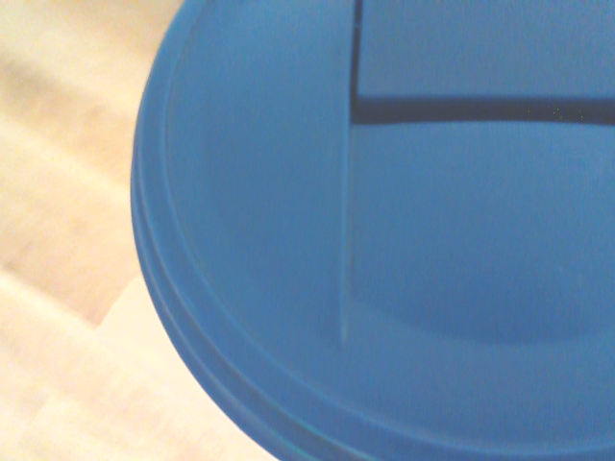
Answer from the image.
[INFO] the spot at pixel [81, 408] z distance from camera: 38.6 cm
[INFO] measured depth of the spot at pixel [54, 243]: 41.1 cm
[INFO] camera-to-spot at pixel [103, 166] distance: 42.5 cm
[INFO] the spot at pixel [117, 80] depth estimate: 44.2 cm
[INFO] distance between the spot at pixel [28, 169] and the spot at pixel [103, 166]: 5.3 cm
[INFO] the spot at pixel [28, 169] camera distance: 42.4 cm
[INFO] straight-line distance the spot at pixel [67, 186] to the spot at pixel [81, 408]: 15.5 cm
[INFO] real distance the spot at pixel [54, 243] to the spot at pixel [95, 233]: 2.9 cm
